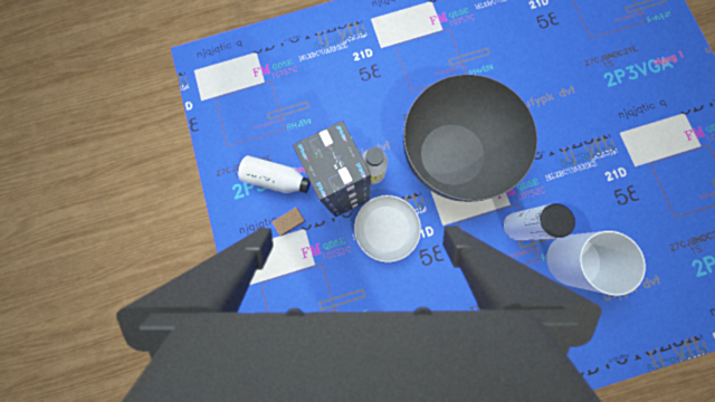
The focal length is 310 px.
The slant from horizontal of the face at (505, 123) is 66 degrees.
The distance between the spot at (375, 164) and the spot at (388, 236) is 157 mm.
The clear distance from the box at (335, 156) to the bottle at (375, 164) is 9 mm.
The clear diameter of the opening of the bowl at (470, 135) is 217 mm.
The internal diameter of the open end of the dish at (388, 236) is 119 mm.
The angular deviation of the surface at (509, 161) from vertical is 26 degrees.
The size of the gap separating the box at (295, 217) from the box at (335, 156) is 56 mm.
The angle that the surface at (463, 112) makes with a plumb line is 38 degrees.
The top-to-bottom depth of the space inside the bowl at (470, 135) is 105 mm.
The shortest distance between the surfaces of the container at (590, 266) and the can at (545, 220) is 42 mm.
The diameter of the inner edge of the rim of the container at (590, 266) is 97 mm.
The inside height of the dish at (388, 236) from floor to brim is 24 mm.
